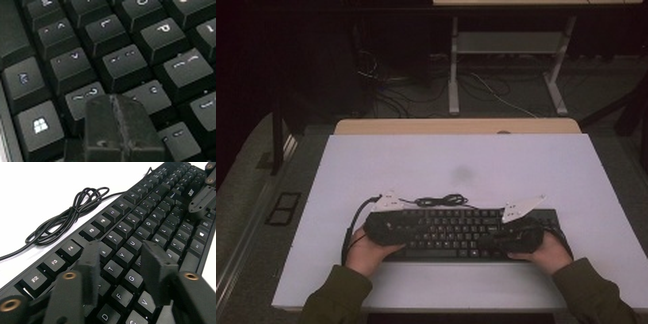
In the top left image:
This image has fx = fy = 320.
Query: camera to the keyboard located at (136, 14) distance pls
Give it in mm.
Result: 139
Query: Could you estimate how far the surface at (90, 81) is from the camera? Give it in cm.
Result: 12.6
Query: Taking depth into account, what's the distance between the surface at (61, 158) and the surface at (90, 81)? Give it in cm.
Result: 3.2
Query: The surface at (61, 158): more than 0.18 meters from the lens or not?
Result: nope
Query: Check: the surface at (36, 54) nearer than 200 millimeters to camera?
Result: yep
